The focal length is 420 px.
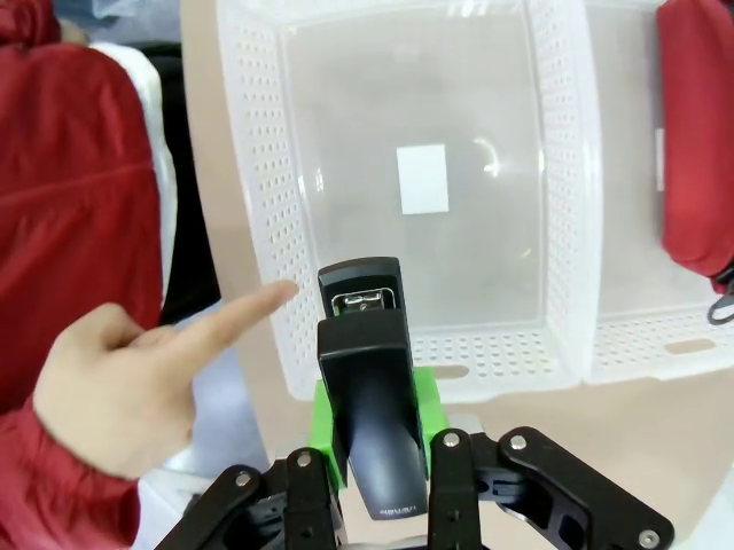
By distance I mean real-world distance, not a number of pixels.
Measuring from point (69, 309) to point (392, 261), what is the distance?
0.28 meters

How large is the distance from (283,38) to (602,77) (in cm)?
24.2

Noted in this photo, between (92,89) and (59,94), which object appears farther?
(92,89)

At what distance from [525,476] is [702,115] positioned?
0.27m

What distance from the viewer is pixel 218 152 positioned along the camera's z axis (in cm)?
31.7

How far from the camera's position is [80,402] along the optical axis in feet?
0.53

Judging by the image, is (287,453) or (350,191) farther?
(287,453)

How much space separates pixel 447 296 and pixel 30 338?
1.079 ft

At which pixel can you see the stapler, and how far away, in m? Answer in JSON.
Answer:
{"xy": [373, 401], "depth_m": 0.117}

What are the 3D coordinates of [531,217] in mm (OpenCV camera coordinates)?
(124, -48, 298)

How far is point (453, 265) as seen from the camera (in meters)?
0.32

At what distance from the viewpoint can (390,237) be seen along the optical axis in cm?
32.2

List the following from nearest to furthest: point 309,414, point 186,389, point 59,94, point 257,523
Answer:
1. point 257,523
2. point 186,389
3. point 59,94
4. point 309,414

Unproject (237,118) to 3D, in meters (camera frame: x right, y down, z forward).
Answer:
(-0.080, -0.100, 0.235)

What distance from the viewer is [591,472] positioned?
8.2 cm

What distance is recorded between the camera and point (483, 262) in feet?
1.04

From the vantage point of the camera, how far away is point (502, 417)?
0.37 metres

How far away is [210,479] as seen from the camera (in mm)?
1767
